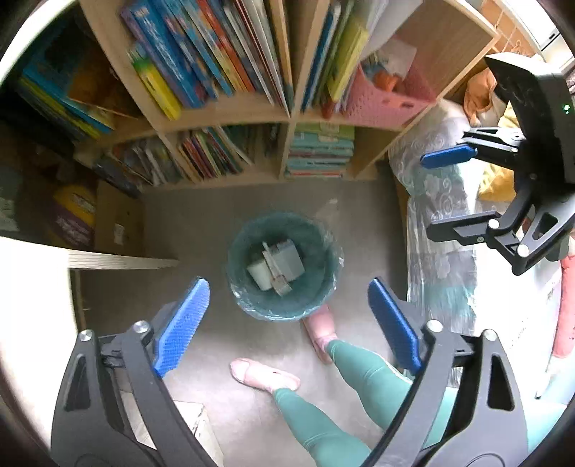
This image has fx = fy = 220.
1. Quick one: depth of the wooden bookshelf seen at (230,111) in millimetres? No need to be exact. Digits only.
396
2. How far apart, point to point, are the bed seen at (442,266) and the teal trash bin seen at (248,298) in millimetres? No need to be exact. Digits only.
494
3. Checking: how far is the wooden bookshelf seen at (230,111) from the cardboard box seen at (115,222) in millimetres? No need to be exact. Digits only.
441
